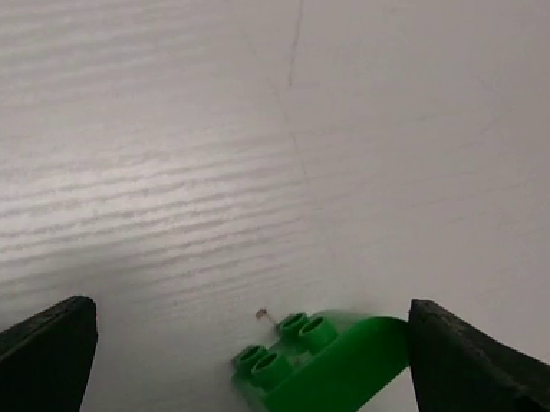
Input: Could you work out the distance between the surface at (411, 385) and the surface at (43, 85)?
[A] 9.4 cm
[B] 6.1 cm
[C] 14.6 cm
[D] 3.9 cm
Output: [C]
Input: What's the distance to the surface at (43, 85) from the camera position?
[A] 7.7 cm
[B] 3.7 cm
[C] 1.8 cm
[D] 15.9 cm
Output: [D]
Input: Compare the surface at (532, 409) with the surface at (453, 9): which one is closer to the camera?
[A] the surface at (532, 409)
[B] the surface at (453, 9)
Output: [A]
Input: distance from camera to the surface at (526, 309)?
[A] 32.8 cm
[B] 20.1 cm
Output: [B]
Input: What's the depth to the surface at (540, 158)?
[A] 21.0 cm
[B] 41.6 cm
Output: [A]
Input: distance camera the surface at (437, 124)
[A] 9.8 cm
[B] 19.8 cm
[C] 4.8 cm
[D] 40.0 cm
Output: [B]
Input: What distance separates the surface at (411, 385) from the camera?
[A] 5.5 cm
[B] 18.4 cm
[C] 10.0 cm
[D] 3.0 cm
Output: [B]
